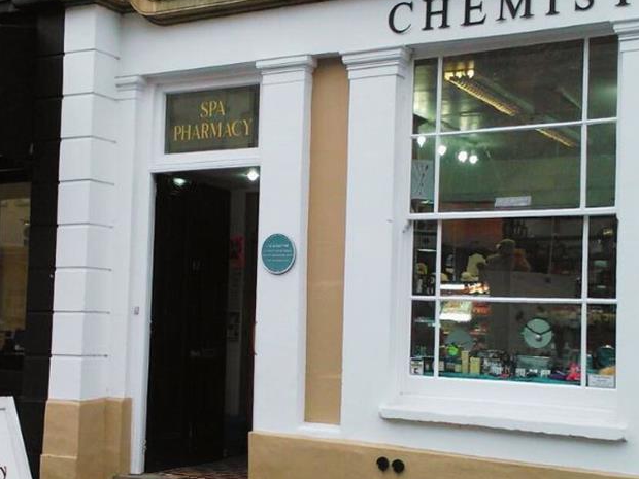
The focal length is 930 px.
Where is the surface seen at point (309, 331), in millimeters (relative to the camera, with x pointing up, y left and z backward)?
(-722, 77, -7327)

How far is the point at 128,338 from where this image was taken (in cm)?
808

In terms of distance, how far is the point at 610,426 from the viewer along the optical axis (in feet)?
19.7

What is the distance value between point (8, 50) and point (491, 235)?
4.48m

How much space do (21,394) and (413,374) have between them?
157 inches

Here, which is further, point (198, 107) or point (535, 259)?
point (198, 107)

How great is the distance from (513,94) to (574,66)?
466 mm

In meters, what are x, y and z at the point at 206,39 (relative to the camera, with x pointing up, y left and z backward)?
(1.68, 0.95, -7.92)

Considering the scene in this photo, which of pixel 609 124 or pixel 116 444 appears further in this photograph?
pixel 116 444

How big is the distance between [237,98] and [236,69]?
0.25 meters

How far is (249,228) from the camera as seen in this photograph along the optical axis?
31.9ft

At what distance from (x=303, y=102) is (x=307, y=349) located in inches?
76.9

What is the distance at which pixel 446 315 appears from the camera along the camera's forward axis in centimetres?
693

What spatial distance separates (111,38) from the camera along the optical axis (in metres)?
8.24

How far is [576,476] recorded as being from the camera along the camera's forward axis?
19.9ft

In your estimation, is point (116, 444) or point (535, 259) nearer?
point (535, 259)

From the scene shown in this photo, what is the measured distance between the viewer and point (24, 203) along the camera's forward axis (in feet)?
31.2

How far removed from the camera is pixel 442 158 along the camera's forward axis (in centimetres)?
706

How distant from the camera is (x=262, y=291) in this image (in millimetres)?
7474

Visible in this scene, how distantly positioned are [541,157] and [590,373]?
155 cm

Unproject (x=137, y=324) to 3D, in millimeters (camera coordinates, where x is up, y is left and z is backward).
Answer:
(-742, 1577, -8076)
